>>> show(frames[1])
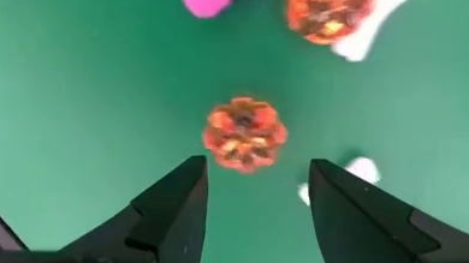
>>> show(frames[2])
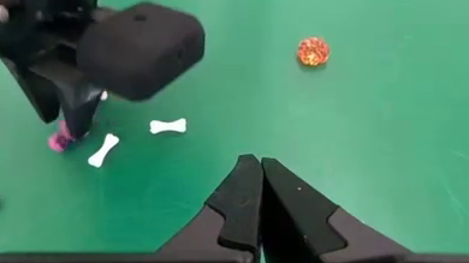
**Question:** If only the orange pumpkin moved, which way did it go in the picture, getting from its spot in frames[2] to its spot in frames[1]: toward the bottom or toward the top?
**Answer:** toward the bottom

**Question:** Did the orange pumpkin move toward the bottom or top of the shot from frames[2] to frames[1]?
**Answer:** bottom

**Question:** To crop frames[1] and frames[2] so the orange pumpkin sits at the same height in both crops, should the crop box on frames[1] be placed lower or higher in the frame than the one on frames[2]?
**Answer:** lower

